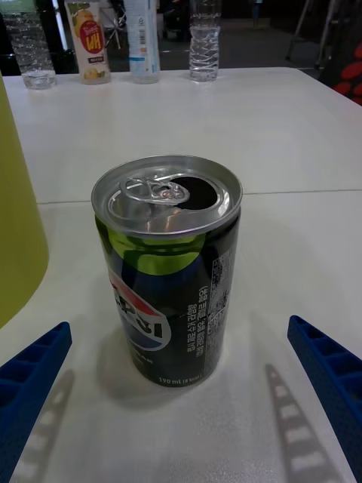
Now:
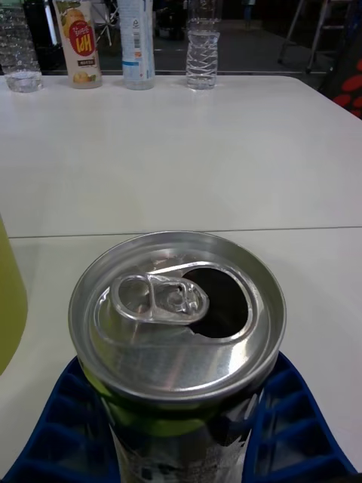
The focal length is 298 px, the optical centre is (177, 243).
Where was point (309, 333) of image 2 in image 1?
[288, 270]
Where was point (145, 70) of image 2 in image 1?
[150, 65]
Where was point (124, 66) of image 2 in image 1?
[131, 61]
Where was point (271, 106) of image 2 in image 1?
[269, 93]
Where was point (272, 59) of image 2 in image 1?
[280, 56]
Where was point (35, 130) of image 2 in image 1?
[51, 120]
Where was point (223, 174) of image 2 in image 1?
[221, 152]
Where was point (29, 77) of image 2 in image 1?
[44, 75]
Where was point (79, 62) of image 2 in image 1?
[89, 59]
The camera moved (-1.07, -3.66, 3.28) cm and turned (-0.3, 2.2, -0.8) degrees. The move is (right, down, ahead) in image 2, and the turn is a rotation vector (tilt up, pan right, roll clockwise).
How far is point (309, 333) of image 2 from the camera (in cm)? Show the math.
Same point in image 1: (288, 270)
Lens distortion: small
Corrected for the turn = (288, 270) rotated by (0.3, -2.2, 0.8) degrees = (275, 270)
Shift in y = 270 - 333 = -63 px
Pixels from centre = 270 - 243 = 27 px
Depth = (focal length * move down - pixels from centre * move ahead) / shift = (298 * (-3.66) - 27 * 3.28) / (-63) = (-1090.68 - 88.56) / (-63) = -1179.24 / (-63) = 18.7 cm
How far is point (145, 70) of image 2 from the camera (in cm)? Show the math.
Same point in image 1: (150, 65)
Lens distortion: small
Corrected for the turn = (150, 65) rotated by (0.3, -2.2, 0.8) degrees = (141, 62)
Shift in y = 62 - 70 = -8 px, too small to triangulate
Estimated depth ~ 57.4 cm
